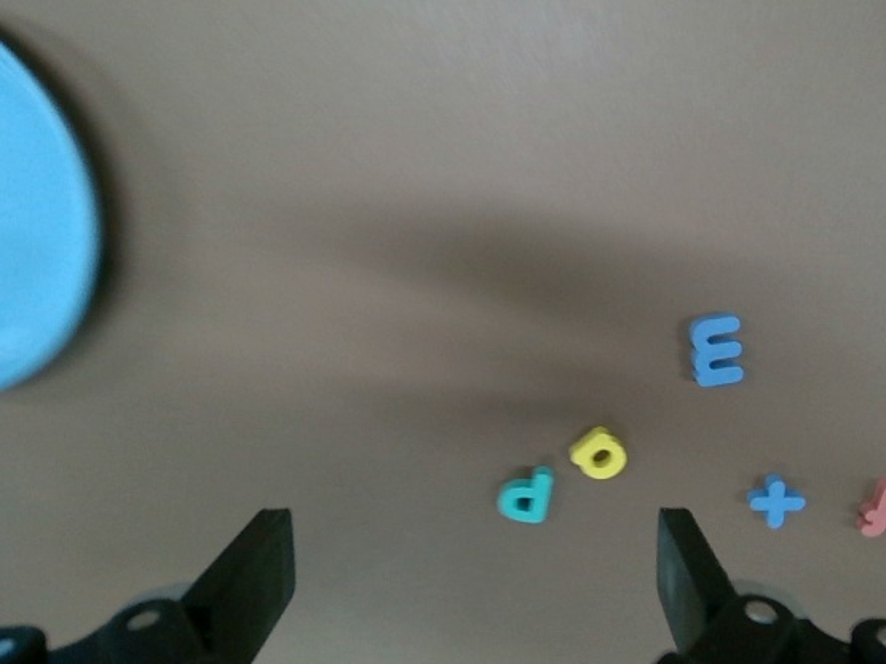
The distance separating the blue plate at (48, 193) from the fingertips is 10.6 inches.
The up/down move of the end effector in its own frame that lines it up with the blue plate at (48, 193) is 3.8 inches up.
